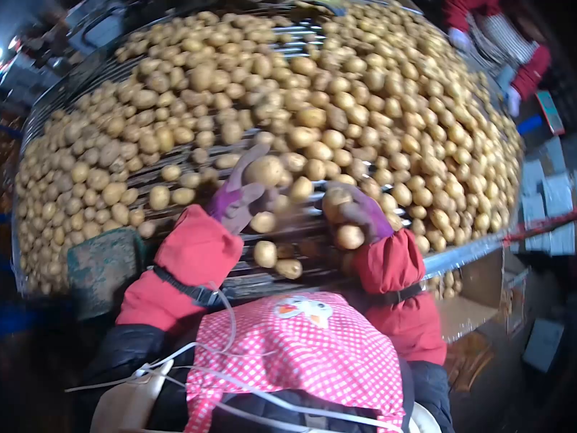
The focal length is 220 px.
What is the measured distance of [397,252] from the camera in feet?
0.98

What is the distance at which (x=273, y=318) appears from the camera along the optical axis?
19.1 cm

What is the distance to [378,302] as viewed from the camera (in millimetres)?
331

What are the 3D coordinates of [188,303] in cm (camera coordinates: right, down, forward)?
(-14.6, 13.0, 28.8)

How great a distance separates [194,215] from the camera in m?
0.30

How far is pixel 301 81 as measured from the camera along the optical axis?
18.57 inches

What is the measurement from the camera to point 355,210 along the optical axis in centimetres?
31.0

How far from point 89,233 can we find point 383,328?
65.2 cm

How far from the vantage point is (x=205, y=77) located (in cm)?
40.8

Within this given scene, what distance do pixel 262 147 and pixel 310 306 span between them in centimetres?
23.2

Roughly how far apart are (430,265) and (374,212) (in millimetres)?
280

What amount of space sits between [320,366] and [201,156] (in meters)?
0.45

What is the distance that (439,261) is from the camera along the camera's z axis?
458mm

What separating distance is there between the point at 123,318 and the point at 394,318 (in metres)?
0.40

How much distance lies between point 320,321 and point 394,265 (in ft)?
0.52

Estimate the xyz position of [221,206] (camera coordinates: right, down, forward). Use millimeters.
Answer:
(-94, -14, 304)

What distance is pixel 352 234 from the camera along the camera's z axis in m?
0.32

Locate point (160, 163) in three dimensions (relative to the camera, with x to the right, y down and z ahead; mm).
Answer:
(-321, -137, 486)
